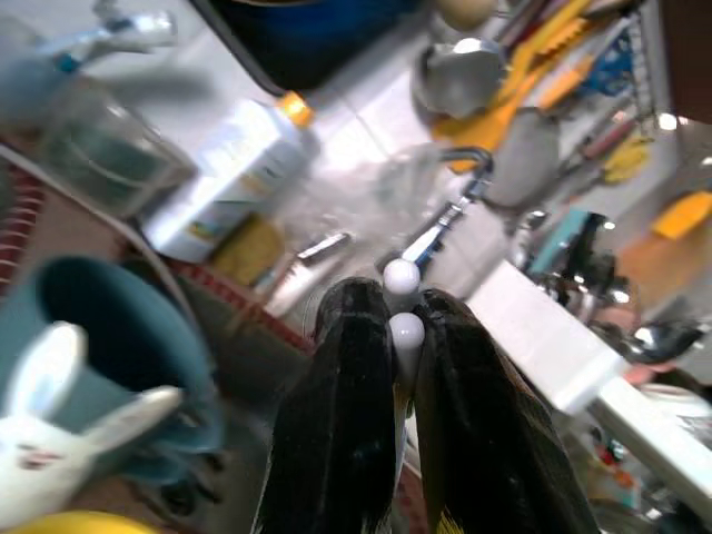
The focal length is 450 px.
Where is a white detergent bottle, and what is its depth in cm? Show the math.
Location: (256, 150)
Endpoints: (156, 249), (303, 102)
Size in pixels = √((303 - 156)² + (249 - 102)²) = 208 px
True size ≈ 22.7 cm
Depth = focal length · true size / size in pixels = 450 · 22.7 / 208 = 49.1 cm
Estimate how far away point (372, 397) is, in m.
0.064
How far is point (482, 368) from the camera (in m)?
0.068
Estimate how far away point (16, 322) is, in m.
0.156
